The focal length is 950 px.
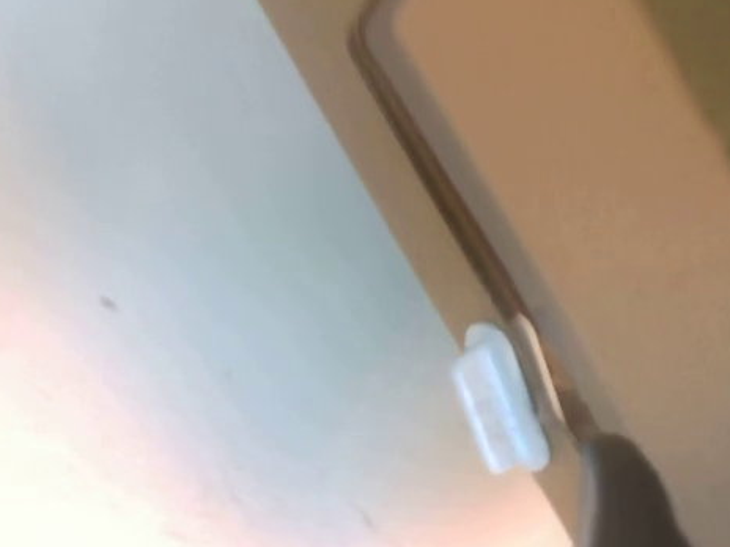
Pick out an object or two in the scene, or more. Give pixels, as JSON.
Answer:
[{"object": "label", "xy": [501, 403]}]

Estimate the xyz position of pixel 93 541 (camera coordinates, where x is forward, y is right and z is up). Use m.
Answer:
(0.307, -0.087, -0.086)

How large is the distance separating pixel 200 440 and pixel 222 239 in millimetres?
84

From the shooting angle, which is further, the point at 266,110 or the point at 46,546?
the point at 266,110

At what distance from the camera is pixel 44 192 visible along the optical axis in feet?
1.142

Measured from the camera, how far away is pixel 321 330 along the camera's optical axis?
38.5cm

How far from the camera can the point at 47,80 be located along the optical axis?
349mm

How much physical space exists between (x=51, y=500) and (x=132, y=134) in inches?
5.50

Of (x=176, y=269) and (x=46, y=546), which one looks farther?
(x=176, y=269)

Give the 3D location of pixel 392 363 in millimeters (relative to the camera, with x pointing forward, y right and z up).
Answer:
(395, 11, -38)

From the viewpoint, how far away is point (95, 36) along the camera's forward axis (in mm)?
356

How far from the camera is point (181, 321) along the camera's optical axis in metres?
0.355

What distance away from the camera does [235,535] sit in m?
0.330

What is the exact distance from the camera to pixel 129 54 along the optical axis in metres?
0.364

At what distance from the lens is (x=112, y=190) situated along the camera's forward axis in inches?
14.22

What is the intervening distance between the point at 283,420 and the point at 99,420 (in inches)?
2.68

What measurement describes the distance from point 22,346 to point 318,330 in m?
0.113
